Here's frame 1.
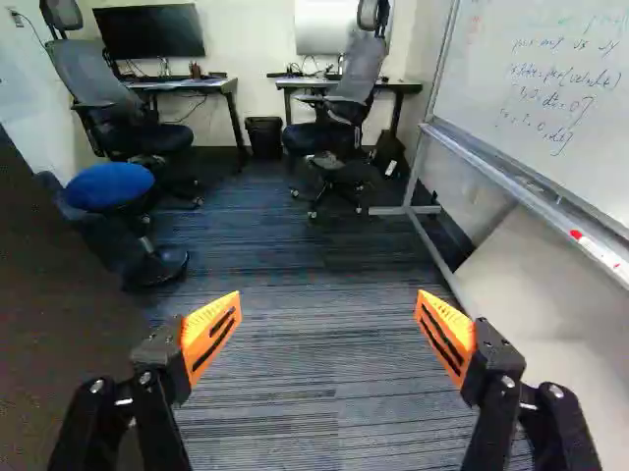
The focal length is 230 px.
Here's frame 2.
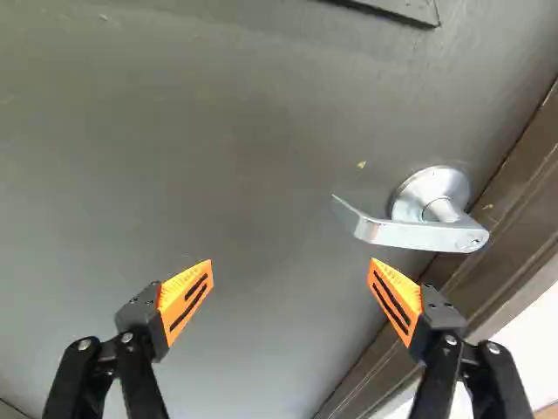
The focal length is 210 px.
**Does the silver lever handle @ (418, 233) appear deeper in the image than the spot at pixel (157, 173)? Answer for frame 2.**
no

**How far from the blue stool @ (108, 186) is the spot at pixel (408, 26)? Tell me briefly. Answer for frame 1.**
Best guess: 267 cm.

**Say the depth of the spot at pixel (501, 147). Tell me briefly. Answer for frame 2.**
21 cm, roughly.

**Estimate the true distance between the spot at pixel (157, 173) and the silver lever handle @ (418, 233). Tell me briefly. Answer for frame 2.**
They're about 25 cm apart.

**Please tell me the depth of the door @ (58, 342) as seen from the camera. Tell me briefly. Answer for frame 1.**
Estimated at 48 cm.

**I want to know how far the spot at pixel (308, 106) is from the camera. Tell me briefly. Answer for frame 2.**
Somewhere near 18 cm.

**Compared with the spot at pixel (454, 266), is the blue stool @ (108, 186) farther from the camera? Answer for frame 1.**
no

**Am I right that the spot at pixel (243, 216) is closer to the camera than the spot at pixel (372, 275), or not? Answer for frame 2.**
no

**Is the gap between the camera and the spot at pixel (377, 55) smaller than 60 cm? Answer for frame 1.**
no

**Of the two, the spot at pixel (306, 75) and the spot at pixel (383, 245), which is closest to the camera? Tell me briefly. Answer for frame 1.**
the spot at pixel (383, 245)

